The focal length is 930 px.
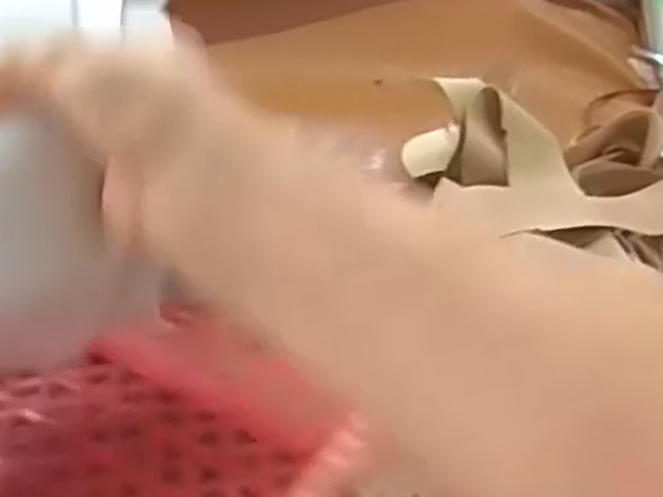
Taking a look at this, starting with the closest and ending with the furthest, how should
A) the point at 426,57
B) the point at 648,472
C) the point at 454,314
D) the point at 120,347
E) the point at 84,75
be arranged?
the point at 648,472 < the point at 454,314 < the point at 84,75 < the point at 120,347 < the point at 426,57

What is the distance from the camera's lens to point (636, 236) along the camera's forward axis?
552mm

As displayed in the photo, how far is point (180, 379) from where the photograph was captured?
582 mm

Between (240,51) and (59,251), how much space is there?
22.50 inches

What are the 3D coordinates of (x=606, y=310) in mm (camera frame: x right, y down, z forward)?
(73, 16, 241)

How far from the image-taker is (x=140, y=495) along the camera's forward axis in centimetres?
52.2

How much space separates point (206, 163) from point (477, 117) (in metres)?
0.358

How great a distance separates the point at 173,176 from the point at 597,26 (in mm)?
701

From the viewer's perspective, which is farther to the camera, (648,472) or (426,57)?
(426,57)

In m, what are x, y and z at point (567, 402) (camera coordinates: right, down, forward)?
(0.059, 0.038, 0.227)

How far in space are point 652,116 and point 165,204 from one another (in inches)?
18.69

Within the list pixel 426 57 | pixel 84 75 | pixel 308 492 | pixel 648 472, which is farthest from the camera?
pixel 426 57

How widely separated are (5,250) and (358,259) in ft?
0.490

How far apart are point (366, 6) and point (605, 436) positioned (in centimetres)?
69.6

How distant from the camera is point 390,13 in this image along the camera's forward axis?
87.8 cm

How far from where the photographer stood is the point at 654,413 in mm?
218

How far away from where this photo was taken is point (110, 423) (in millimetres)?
560

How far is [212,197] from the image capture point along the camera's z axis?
11.36 inches

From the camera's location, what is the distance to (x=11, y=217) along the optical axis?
1.118 feet

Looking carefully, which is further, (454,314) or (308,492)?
(308,492)

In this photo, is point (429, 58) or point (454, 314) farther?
point (429, 58)

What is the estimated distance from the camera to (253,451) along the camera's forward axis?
541 millimetres

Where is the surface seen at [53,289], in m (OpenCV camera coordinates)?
(-0.105, 0.015, 0.365)
